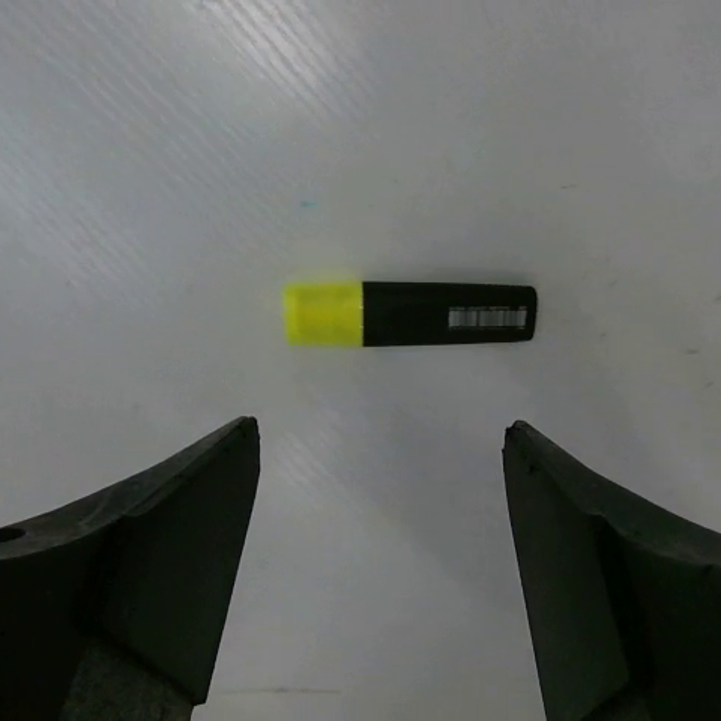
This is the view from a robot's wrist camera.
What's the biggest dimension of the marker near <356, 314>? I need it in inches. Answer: around 4.1 inches
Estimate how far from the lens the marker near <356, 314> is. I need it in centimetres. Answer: 23.8 centimetres, roughly.
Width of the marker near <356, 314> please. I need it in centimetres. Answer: It measures about 2.5 centimetres.
